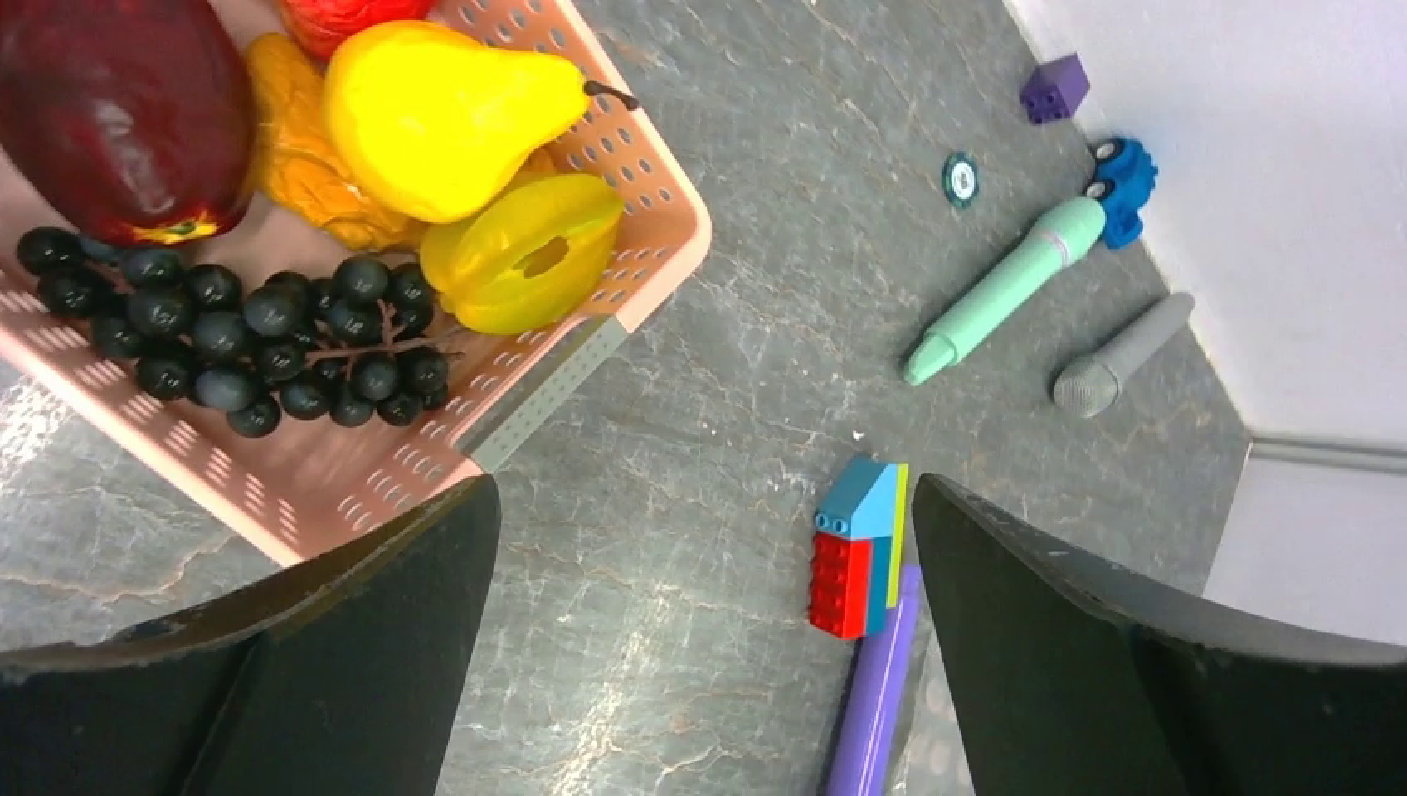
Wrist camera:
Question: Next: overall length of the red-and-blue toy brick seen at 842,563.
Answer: around 2.4 inches

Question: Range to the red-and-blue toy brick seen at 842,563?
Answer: around 17.7 inches

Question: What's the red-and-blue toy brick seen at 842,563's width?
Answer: around 1.4 inches

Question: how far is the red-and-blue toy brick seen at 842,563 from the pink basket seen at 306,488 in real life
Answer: around 11.8 inches

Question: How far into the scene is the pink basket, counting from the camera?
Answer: around 11.6 inches

